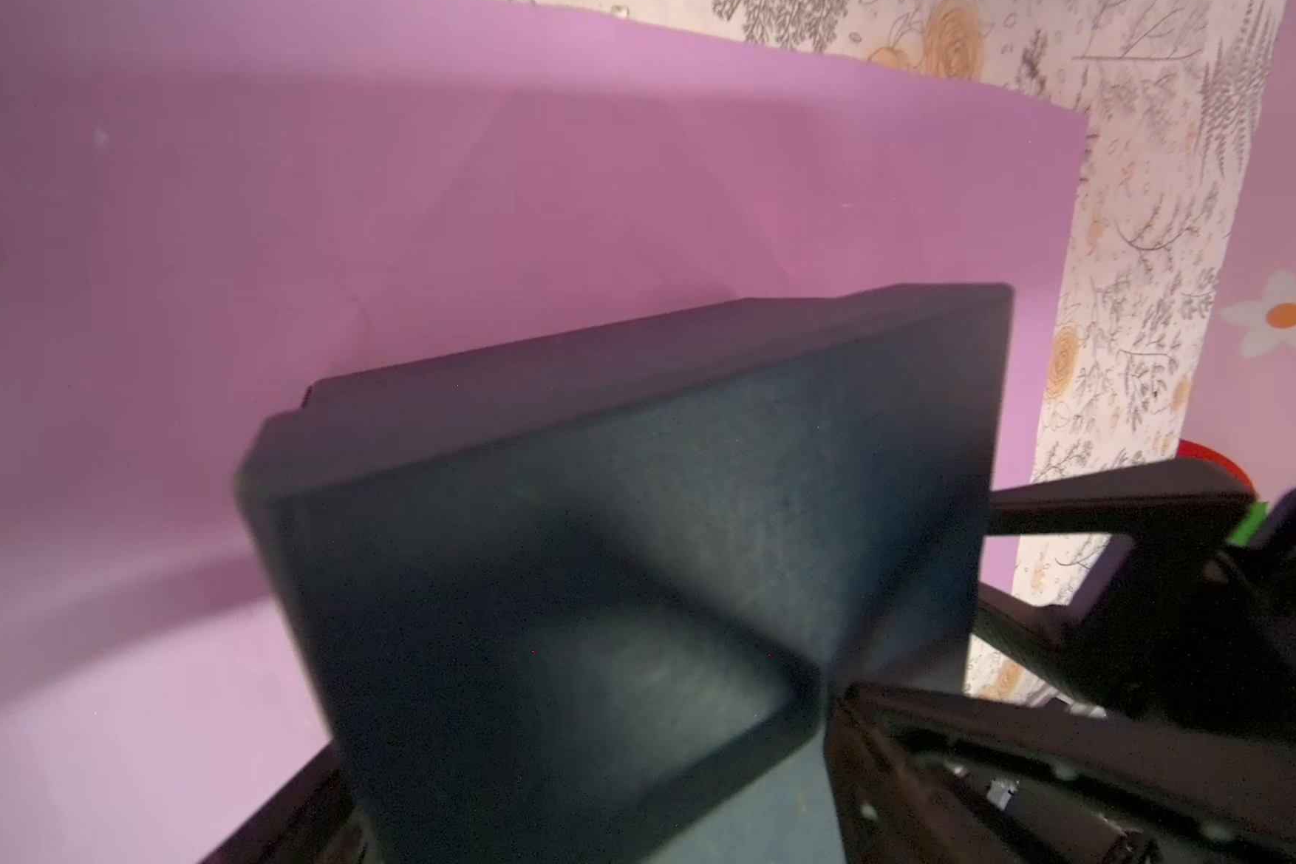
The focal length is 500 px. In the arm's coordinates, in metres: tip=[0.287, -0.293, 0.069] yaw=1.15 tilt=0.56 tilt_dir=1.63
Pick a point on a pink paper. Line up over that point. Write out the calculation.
Pink paper: pixel (258, 185)
Where the gripper would land: (610, 730)
Offset right in the picture ≈ -0.047 m
Offset up in the picture ≈ 0.096 m
Picture right, in the arm's axes = (cos(yaw), sin(yaw)) = (cos(1.15), sin(1.15)) = (0.408, 0.913)
Picture up, in the arm's axes = (-sin(yaw), cos(yaw)) = (-0.913, 0.408)
Move = offset right * picture right + offset up * picture up = -0.047 * (0.408, 0.913) + 0.096 * (-0.913, 0.408) = (-0.107, -0.004) m
Target = tip + move = (0.287, -0.293) + (-0.107, -0.004) = (0.180, -0.297) m
Distance to move = sqrt((-0.107)^2 + (-0.004)^2) = 0.107 m
Already lined up (within 0.02 m)? 0.107 >= 0.02, so no
